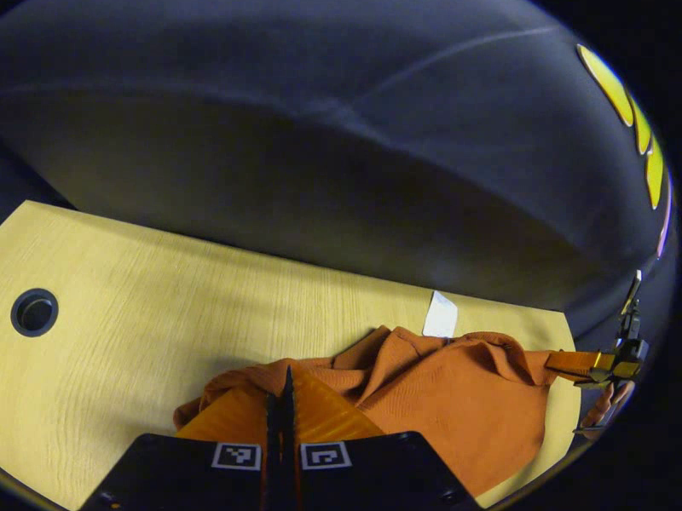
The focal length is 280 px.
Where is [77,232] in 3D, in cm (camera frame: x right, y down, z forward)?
(-30.3, -3.4, 20.6)

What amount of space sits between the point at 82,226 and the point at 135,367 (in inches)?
7.93

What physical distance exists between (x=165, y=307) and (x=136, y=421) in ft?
0.440

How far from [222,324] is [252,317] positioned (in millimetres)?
30

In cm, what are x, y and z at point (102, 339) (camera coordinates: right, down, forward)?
(-22.8, 9.6, 17.9)

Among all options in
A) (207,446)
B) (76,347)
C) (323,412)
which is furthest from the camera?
(76,347)

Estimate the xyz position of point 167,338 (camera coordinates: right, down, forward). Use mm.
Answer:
(-158, 90, 205)

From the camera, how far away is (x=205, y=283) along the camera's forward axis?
9.44 inches

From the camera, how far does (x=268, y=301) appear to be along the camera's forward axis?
0.254 meters

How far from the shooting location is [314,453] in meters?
0.064

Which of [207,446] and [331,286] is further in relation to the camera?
[331,286]

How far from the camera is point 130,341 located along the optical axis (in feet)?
0.628

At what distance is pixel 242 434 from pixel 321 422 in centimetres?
3.2

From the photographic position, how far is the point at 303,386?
11.6cm

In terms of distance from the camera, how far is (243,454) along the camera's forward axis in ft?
0.189

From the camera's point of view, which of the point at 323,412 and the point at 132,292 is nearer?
the point at 323,412

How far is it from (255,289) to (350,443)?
20.8 centimetres

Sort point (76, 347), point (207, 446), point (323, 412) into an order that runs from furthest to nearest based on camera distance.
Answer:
point (76, 347) → point (323, 412) → point (207, 446)

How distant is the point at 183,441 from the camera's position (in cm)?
5.7

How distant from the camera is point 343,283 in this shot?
0.298m

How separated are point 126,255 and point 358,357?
268 mm

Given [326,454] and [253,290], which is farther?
[253,290]

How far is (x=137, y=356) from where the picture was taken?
188 mm
